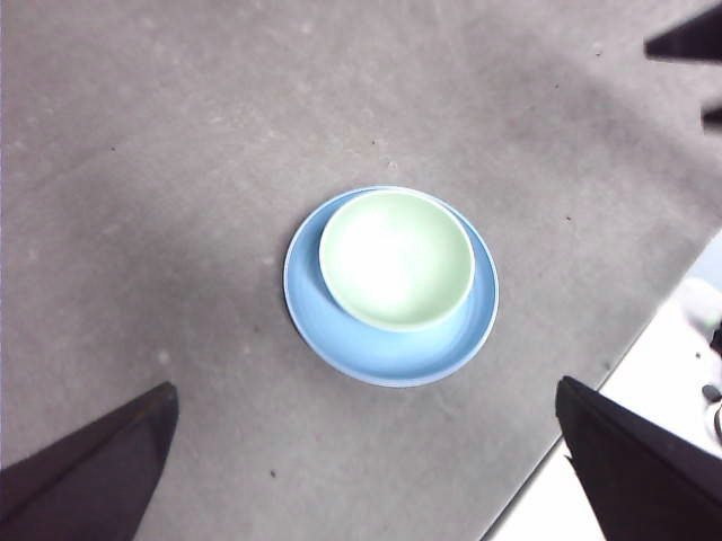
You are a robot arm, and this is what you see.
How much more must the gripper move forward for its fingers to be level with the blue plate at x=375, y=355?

30.0 centimetres

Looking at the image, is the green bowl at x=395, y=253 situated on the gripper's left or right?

Right

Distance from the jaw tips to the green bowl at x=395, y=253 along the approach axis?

37.0 centimetres

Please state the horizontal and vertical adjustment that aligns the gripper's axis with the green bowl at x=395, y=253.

2.4 centimetres to the right / 8.8 centimetres down

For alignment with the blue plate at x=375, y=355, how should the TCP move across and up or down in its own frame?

0.4 centimetres to the right / 16.2 centimetres down

